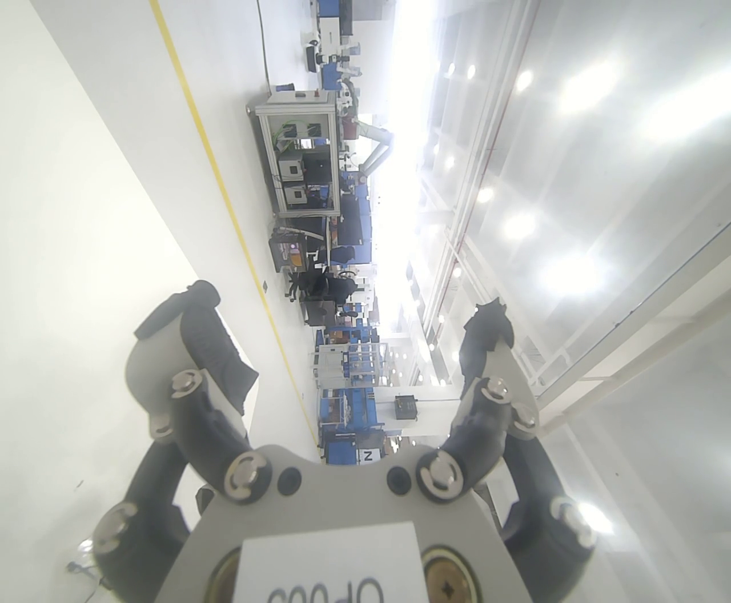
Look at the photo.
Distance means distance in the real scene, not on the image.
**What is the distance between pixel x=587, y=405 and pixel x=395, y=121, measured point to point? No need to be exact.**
~6.1m

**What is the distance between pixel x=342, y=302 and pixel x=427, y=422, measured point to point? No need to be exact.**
~3.7m

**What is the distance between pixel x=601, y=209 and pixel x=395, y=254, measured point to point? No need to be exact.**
~3.4m

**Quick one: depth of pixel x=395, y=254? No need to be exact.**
~5.9m

